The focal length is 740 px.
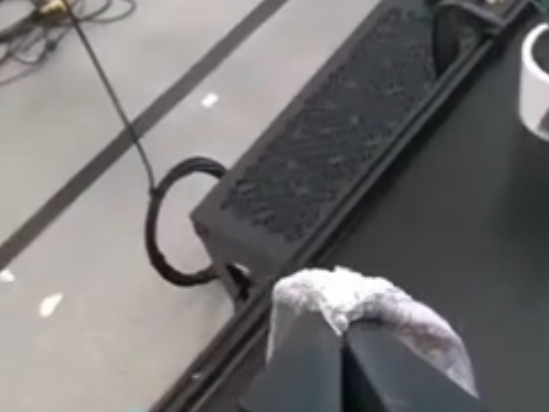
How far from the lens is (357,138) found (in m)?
1.122

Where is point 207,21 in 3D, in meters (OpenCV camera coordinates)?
(-0.214, -0.583, 2.363)

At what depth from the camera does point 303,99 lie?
47.36 inches

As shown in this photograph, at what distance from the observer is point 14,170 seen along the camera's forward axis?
210.2cm

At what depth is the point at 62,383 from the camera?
1624mm

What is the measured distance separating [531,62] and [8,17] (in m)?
2.306

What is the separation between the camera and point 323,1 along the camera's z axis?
2.306 metres

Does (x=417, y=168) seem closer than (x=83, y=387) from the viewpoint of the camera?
Yes

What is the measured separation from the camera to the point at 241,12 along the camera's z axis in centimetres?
235.3

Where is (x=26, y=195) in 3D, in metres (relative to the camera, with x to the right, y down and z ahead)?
(-0.681, -0.027, 2.027)

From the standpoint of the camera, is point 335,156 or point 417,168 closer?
point 417,168

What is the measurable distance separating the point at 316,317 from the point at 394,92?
1095 mm

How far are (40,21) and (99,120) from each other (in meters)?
0.591

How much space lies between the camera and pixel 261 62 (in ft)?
7.150

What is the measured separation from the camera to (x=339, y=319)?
0.334 feet

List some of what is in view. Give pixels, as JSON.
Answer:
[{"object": "white-grey towel", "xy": [360, 303]}]

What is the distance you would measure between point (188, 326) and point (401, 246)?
1.061m

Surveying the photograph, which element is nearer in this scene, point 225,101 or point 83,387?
point 83,387
